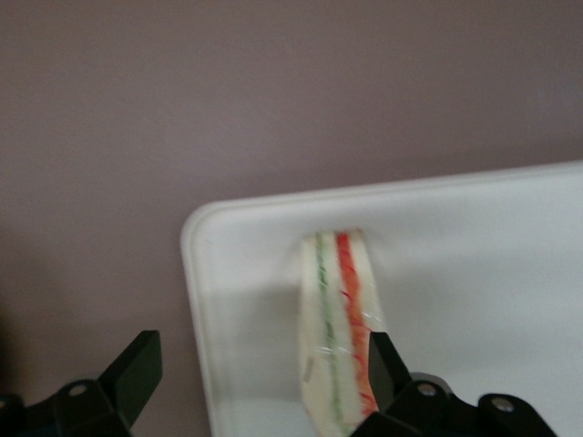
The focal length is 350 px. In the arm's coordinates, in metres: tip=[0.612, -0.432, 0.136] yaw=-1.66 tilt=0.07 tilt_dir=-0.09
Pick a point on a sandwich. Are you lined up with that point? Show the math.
Sandwich: pixel (340, 328)
Spot straight below the gripper: (278, 269)
Gap right in the image ≈ 0.043 m
Gap up in the image ≈ -0.024 m
Image right, in the arm's axes = (cos(yaw), sin(yaw)) = (cos(-1.66), sin(-1.66)) = (-0.089, -0.996)
Image up, in the arm's axes = (-sin(yaw), cos(yaw)) = (0.996, -0.089)
Move = gap right · image right + gap up · image up = 0.043 · (-0.089, -0.996) + (-0.024) · (0.996, -0.089) = (-0.028, -0.041) m
New position = tip + move = (0.612, -0.432) + (-0.028, -0.041) = (0.584, -0.473) m
Distance to move = √((-0.028)² + (-0.041)²) = 0.050 m
Lined up (within 0.02 m)? 0.050 ≥ 0.02, so no
